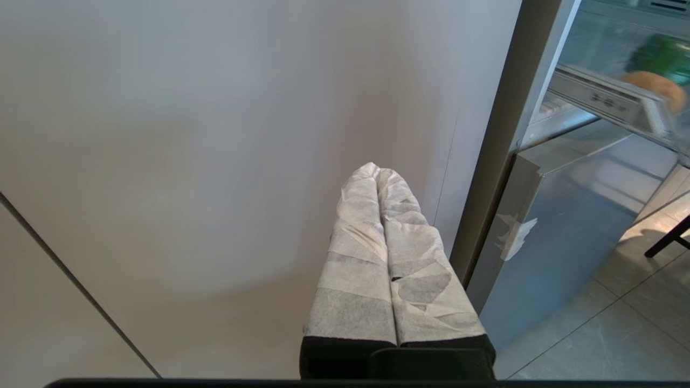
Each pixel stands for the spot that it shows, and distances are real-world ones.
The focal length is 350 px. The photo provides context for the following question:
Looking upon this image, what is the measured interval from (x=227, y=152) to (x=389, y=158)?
19.8 cm

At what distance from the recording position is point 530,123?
0.519 m

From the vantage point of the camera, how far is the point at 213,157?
0.314 metres

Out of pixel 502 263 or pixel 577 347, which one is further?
pixel 577 347

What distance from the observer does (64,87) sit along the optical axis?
231mm

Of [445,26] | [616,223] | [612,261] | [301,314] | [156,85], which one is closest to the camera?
[156,85]

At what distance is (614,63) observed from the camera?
534mm

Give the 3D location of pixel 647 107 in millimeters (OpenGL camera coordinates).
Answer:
(368, 109, -426)

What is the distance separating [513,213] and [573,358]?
81.9 cm

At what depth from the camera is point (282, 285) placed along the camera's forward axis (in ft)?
1.564

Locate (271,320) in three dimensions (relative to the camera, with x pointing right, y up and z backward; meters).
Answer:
(-0.105, -0.178, -0.512)

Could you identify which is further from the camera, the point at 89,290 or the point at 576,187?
the point at 576,187

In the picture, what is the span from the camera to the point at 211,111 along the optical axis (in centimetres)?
28.9

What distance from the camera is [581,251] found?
865 millimetres

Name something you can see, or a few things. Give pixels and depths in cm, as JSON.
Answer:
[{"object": "white slide rail", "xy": [603, 99], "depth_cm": 46.6}, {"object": "smooth beige cabinet door", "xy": [189, 161], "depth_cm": 30.5}]

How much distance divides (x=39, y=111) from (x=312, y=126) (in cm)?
20.5

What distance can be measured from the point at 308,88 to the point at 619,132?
0.562 m

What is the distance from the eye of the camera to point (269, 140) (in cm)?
33.2
